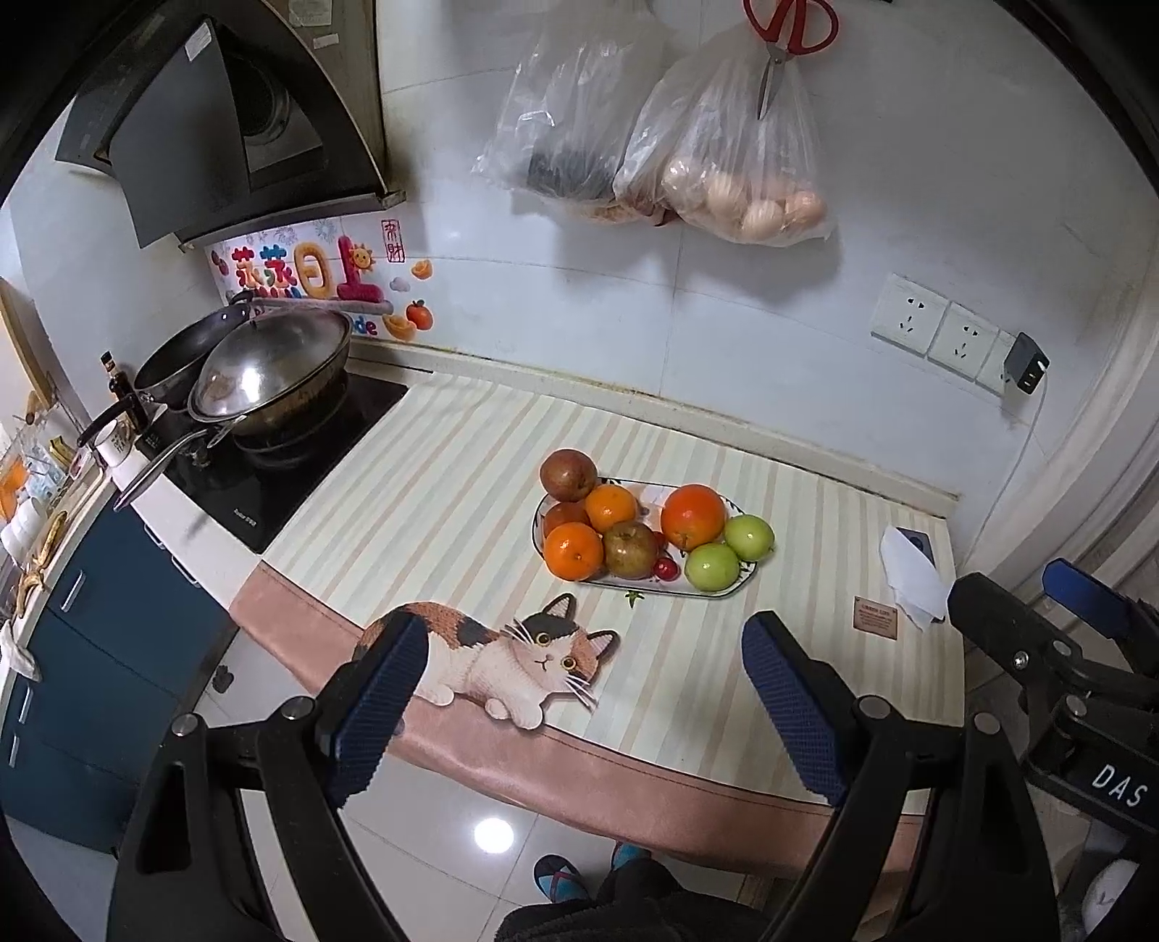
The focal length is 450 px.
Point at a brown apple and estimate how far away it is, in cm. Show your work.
Position in the image: (629, 544)
Edge pixels: (630, 521), (630, 579)
Size in pixels = 579 - 521 = 58 px
True size ~ 6.3 cm
Distance = focal length * true size / size in pixels = 450 * 6.3 / 58 = 48.9 cm
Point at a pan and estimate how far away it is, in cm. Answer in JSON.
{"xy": [275, 364], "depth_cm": 52.3}
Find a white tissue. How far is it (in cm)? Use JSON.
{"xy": [919, 590], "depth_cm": 46.2}
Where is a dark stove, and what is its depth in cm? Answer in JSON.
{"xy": [251, 485], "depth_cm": 59.0}
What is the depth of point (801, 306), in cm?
47.4
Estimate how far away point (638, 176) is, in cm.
33.7
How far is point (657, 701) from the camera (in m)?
0.417
